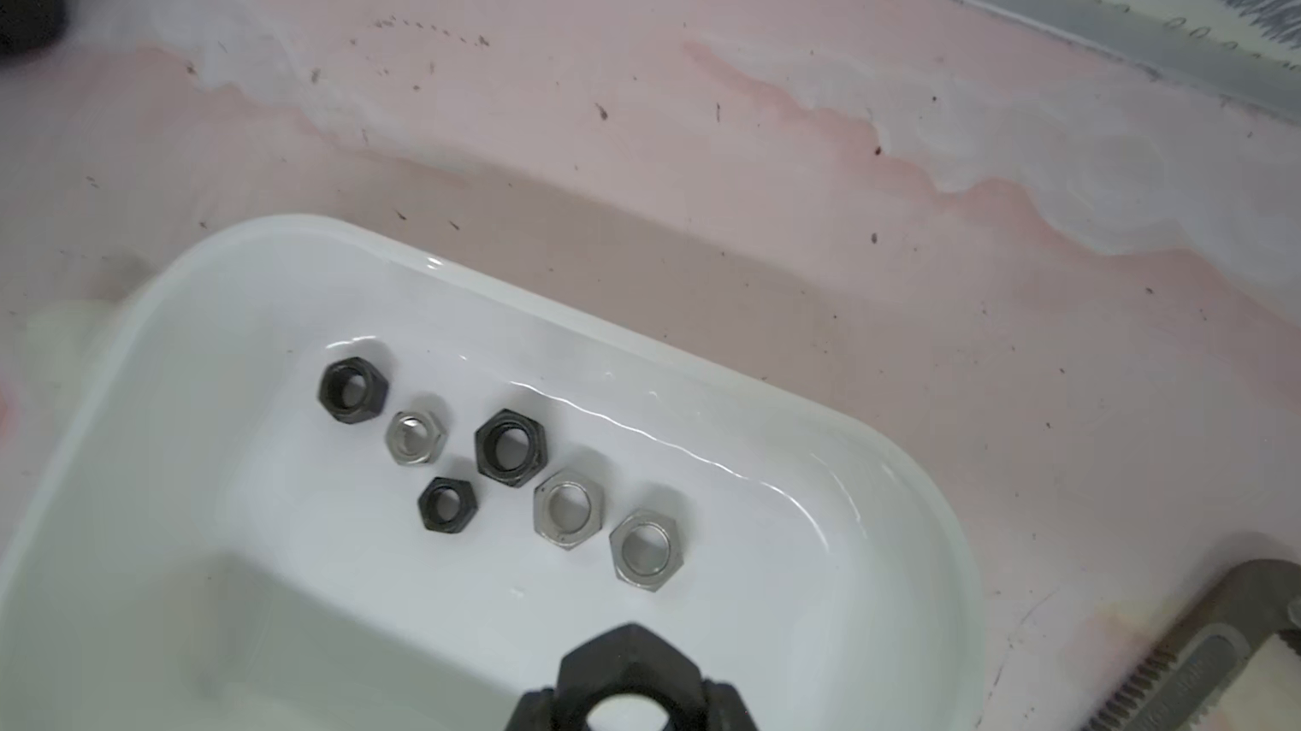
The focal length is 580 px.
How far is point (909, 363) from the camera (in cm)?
21.9
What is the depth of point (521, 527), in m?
0.21
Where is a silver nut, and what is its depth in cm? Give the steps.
Pixel: (648, 563)
Opposite edges: (612, 556), (680, 543)
Span in the image = √((680 − 612)² + (556 − 543)²) = 69 px
Actual span ≈ 2.4 cm
Depth = focal length × actual span / span in the image = 580 × 2.4 / 69 = 20.2 cm
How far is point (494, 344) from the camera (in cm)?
21.9
